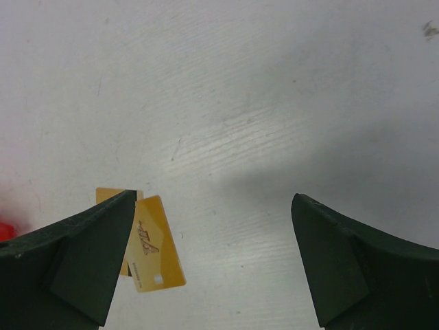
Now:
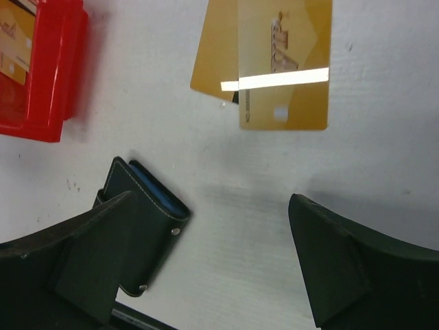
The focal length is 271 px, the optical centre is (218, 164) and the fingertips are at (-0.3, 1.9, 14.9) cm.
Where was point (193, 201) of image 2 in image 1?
out of view
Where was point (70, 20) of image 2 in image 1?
out of view
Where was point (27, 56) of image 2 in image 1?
out of view
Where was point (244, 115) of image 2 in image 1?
[137, 283]
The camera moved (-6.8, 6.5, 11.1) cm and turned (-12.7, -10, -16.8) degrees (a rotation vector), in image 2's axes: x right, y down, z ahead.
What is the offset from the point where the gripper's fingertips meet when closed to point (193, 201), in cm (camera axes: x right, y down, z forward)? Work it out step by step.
Same point in image 1: out of view, so can't triangulate
Depth ~ 20.5 cm
Right of the camera = (x - centre x) * depth / focal length = (193 - 218) * 20.5 / 271 = -1.9 cm
Down from the camera = (y - centre y) * depth / focal length = (201 - 164) * 20.5 / 271 = 2.8 cm
Offset = (right, down, depth) - fingertips = (-1.9, 2.8, 20.5) - (-0.3, 1.9, 14.9) = (-1.6, 0.9, 5.6) cm
If I closed now, would that point be between the fingertips? no
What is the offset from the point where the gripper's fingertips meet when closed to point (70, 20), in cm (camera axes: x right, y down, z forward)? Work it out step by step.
Same point in image 1: out of view, so can't triangulate
Depth ~ 19.6 cm
Right of the camera = (x - centre x) * depth / focal length = (70 - 218) * 19.6 / 271 = -10.7 cm
Down from the camera = (y - centre y) * depth / focal length = (20 - 164) * 19.6 / 271 = -10.4 cm
Offset = (right, down, depth) - fingertips = (-10.7, -10.4, 19.6) - (-0.3, 1.9, 14.9) = (-10.4, -12.3, 4.7) cm
If I closed now, would that point be between the fingertips? no
